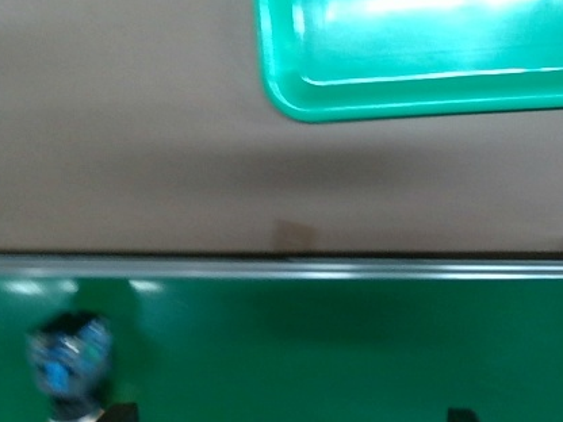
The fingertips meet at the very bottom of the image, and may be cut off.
TCP to the green tray @ (435, 7) along tool axis = 0.174 meters
L/R offset from the jaws to the green tray @ (435, 7) = Right: 0.075 meters
gripper-frame vertical shift to the green tray @ (435, 7) = Up: 0.176 meters
